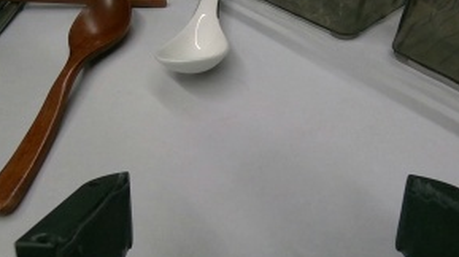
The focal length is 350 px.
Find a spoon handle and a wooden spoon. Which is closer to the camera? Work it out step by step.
Spoon handle: pixel (2, 197), depth ≈ 15.6 cm
Wooden spoon: pixel (97, 30), depth ≈ 22.7 cm
Comparison: 15.6 < 22.7
Answer: spoon handle
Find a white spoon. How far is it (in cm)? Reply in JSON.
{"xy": [196, 49], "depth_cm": 20.9}
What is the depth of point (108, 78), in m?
0.22
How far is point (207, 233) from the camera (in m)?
0.14
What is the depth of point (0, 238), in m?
0.15
